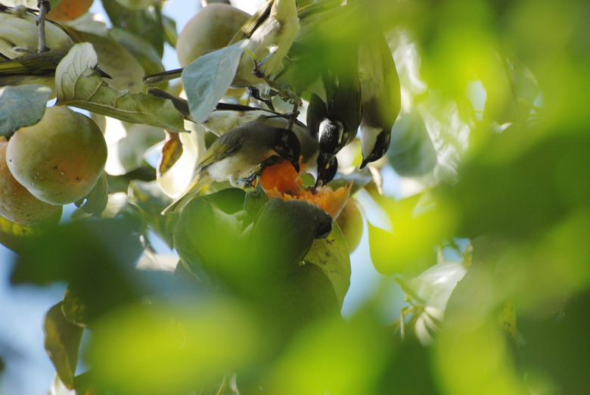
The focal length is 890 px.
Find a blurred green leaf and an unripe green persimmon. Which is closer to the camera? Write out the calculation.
Blurred green leaf: pixel (172, 346), depth ~ 47.6 cm
Unripe green persimmon: pixel (58, 156), depth ~ 59.6 cm
Comparison: 47.6 < 59.6
Closer: blurred green leaf
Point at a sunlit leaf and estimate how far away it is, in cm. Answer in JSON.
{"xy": [108, 97], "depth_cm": 58.1}
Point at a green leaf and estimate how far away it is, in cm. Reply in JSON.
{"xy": [85, 262], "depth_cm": 50.0}
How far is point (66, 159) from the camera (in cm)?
59.7
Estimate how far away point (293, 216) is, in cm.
52.5
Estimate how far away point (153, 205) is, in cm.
79.7
